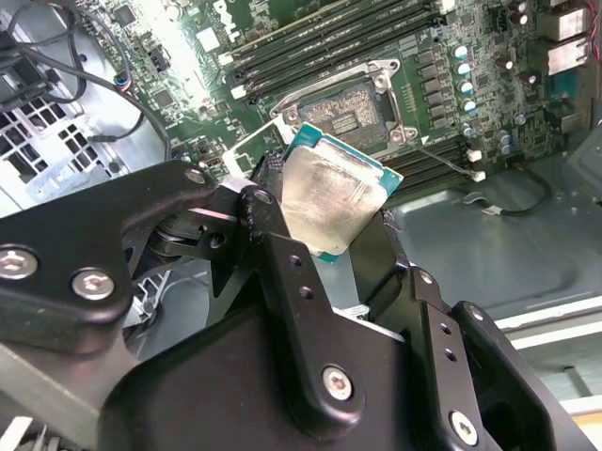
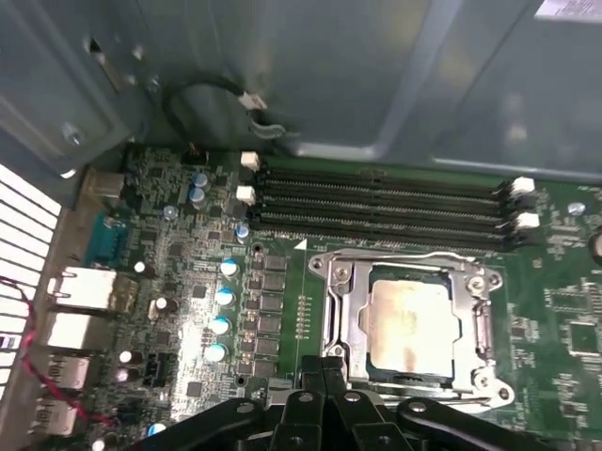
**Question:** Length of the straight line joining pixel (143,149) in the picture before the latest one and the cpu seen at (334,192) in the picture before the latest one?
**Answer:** 9.5 inches.

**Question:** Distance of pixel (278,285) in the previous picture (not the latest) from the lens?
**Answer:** 3.1 inches.

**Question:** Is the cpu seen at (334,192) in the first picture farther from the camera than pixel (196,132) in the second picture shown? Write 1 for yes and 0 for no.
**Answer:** 0

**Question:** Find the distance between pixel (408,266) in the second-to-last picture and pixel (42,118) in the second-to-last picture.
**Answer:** 11.4 inches.

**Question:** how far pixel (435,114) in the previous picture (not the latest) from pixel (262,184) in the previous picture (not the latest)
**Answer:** 8.0 inches.

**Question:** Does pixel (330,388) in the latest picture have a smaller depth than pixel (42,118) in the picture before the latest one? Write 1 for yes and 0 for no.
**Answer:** 1

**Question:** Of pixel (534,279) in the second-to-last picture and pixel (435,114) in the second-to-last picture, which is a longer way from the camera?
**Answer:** Pixel (435,114) in the second-to-last picture.

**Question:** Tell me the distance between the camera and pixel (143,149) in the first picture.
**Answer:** 12.8 inches.

